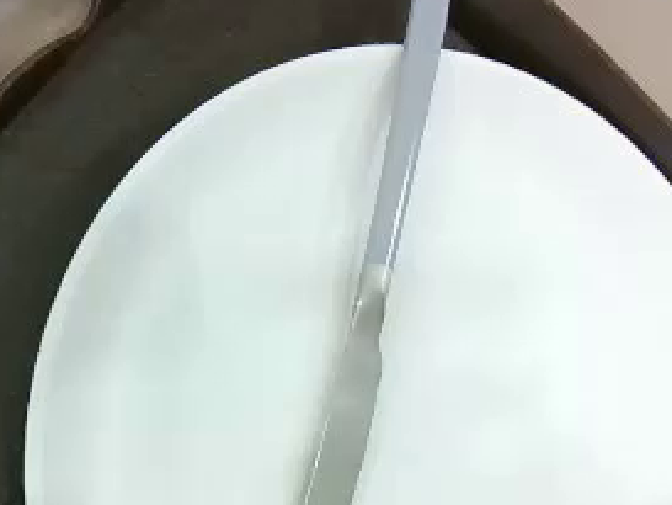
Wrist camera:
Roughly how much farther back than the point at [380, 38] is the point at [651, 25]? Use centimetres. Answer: 5.6 cm.
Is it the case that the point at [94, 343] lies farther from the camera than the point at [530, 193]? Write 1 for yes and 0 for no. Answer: 0
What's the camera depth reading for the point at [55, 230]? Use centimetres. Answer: 24.4 cm.
